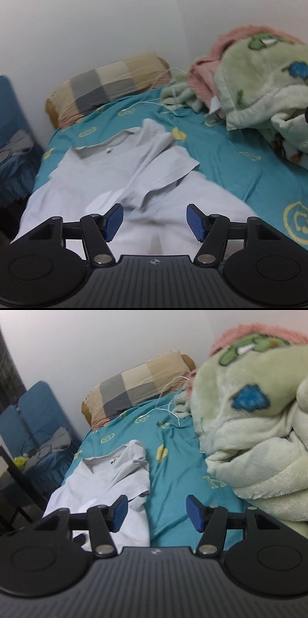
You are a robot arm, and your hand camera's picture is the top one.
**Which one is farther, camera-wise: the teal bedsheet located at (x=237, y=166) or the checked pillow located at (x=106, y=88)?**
The checked pillow

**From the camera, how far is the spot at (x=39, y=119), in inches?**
~40.5 inches

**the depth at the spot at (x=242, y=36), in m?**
~0.384 meters

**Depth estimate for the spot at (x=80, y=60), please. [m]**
~0.974 meters

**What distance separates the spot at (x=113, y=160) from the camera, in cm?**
~41.1 centimeters

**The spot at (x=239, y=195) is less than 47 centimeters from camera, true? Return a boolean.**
True

